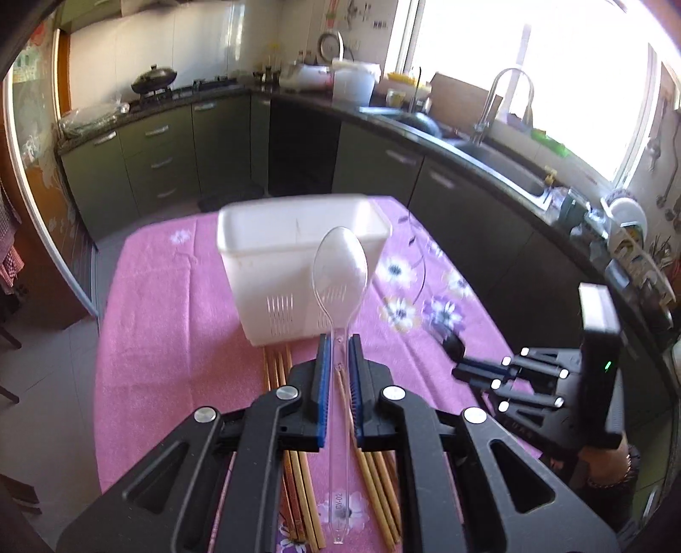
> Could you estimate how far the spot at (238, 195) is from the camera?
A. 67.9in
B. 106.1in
A
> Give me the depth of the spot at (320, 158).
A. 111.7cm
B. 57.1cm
A
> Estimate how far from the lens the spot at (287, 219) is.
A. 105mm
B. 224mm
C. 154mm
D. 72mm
B
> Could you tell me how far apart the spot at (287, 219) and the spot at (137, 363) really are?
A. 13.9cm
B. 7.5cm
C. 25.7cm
C
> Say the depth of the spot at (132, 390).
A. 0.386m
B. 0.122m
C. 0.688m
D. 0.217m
D
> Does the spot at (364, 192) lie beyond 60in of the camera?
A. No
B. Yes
A
